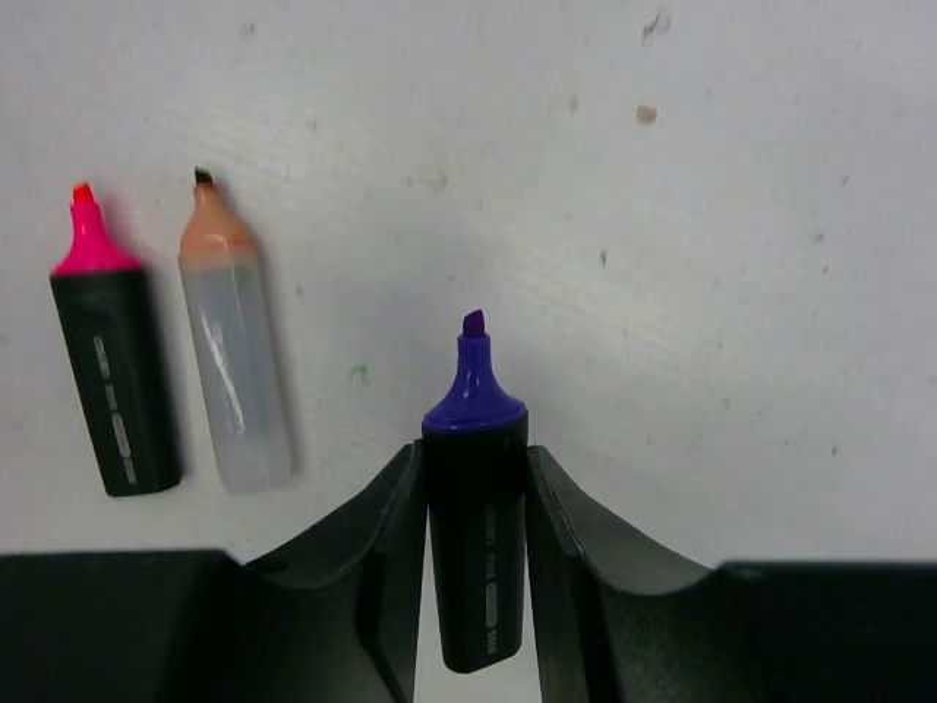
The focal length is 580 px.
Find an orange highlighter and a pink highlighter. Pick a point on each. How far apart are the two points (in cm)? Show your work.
Orange highlighter: pixel (220, 262), depth ~ 17.3 cm
Pink highlighter: pixel (98, 281), depth ~ 17.0 cm
Difference across the image ~ 3.6 cm
Depth difference = 17.3 - 17.0 = 0.3 cm
Straight-line distance = sqrt(difference across the image**2 + depth difference**2) = sqrt(3.6**2 + 0.3**2) = 3.6 cm
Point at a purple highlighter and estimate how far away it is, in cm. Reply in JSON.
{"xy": [476, 431], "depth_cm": 13.8}
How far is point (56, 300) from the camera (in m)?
0.174
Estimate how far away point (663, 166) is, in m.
0.186
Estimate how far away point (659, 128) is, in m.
0.184
